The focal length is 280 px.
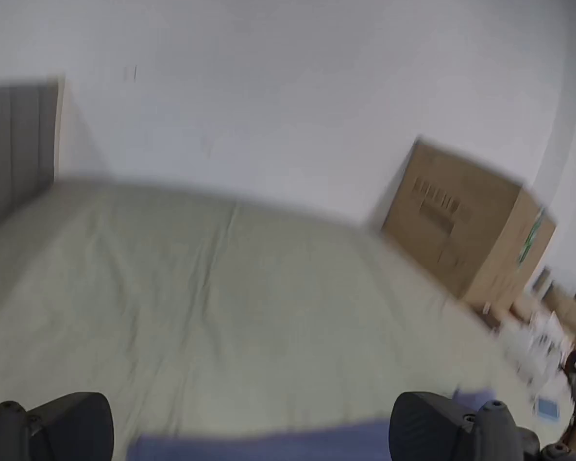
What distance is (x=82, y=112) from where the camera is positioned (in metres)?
0.778

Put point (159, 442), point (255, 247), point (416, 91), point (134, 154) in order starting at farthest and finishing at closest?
point (416, 91), point (134, 154), point (255, 247), point (159, 442)

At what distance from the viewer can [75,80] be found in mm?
717

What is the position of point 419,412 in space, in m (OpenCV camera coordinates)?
(0.044, 0.055, 0.069)

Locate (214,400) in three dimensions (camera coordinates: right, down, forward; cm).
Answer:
(-9.2, 22.1, 30.5)

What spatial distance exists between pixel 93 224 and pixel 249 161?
0.647 metres

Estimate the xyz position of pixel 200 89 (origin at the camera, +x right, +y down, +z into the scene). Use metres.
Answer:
(-0.297, -0.525, 0.899)

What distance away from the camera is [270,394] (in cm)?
34.2

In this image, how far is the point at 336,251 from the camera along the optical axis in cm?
90.2

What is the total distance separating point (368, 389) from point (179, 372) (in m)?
0.312

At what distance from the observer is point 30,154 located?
0.570m

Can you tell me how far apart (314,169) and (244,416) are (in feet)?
3.343

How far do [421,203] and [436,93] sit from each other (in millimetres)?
565

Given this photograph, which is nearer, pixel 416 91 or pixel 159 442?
pixel 159 442

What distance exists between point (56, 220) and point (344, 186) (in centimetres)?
111.2

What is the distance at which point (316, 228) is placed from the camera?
1044 mm

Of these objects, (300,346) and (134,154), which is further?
(134,154)

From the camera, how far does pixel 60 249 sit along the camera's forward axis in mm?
454

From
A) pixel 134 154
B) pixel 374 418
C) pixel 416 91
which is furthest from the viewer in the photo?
pixel 416 91

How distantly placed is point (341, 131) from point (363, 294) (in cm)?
72.5

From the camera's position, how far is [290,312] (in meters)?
0.530

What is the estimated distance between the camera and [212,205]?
925 millimetres

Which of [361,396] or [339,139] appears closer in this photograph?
[361,396]
